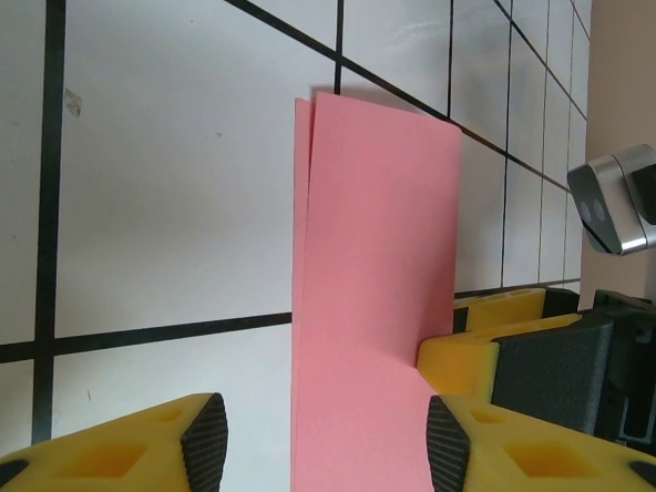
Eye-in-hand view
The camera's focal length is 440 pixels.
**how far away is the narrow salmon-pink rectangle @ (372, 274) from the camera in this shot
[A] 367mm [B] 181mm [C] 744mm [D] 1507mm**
B

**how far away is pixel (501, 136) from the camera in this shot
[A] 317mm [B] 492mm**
A

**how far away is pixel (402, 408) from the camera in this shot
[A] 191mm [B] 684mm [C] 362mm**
A

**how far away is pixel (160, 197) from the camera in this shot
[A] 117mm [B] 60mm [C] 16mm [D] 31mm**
A

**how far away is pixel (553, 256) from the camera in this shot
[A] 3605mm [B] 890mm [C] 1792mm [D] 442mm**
D

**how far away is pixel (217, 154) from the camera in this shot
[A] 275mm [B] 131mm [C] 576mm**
B

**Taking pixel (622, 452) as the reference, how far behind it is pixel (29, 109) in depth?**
27mm

